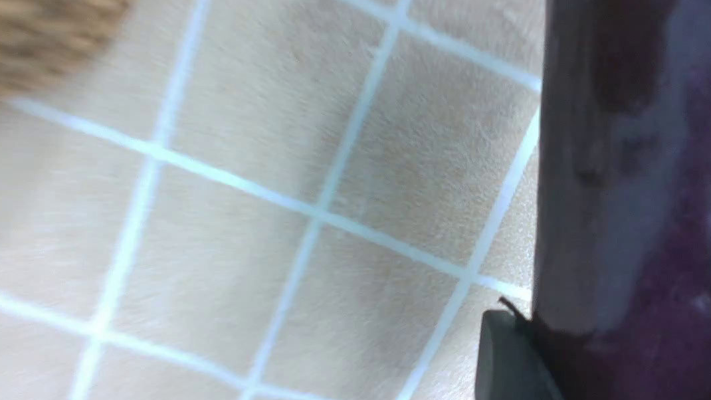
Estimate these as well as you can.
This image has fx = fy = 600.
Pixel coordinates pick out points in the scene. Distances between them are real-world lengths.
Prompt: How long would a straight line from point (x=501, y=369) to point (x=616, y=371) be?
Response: 1.6 cm.

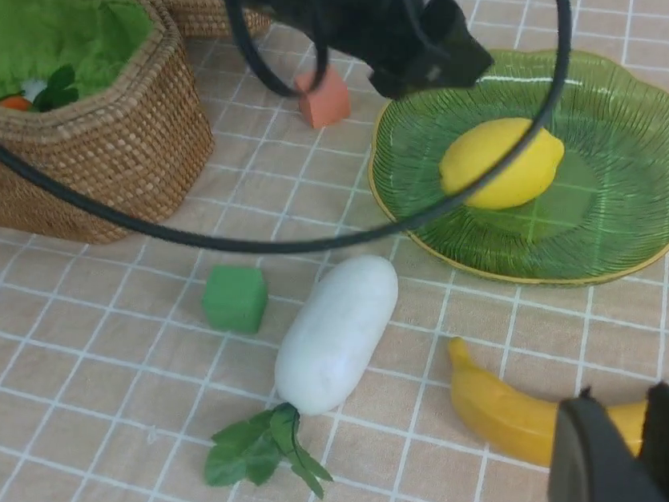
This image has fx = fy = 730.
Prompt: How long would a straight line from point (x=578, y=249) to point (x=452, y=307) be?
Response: 10.5 cm.

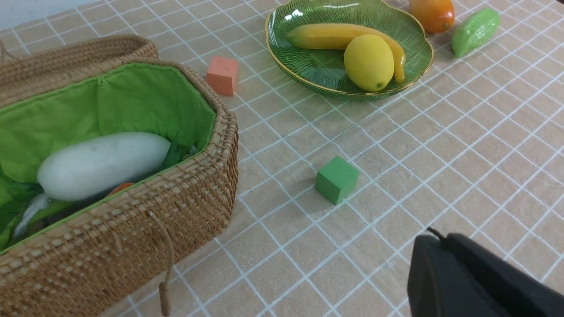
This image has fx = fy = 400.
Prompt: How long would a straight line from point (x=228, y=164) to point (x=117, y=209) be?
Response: 10.4 cm.

